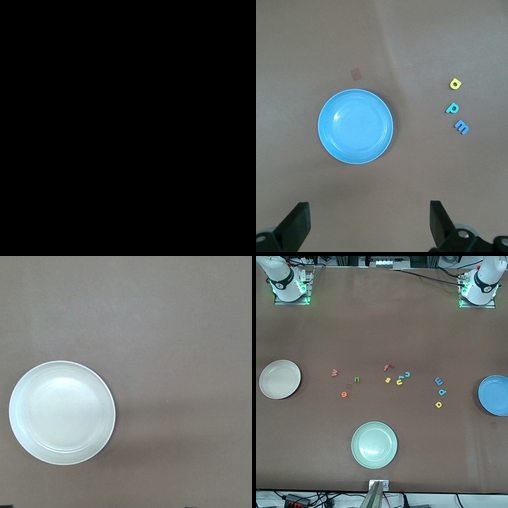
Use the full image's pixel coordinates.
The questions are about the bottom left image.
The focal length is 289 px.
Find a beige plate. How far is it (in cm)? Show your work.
Pixel: (62, 413)
Endpoints: (9, 413), (115, 413)
Apparent size = 115 - 9 = 106 px
Real size ≈ 19.8 cm
Depth = focal length · real size / apparent size = 289 · 19.8 / 106 = 54.0 cm
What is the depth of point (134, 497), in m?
0.589
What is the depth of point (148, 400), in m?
0.555
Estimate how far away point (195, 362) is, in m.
0.542
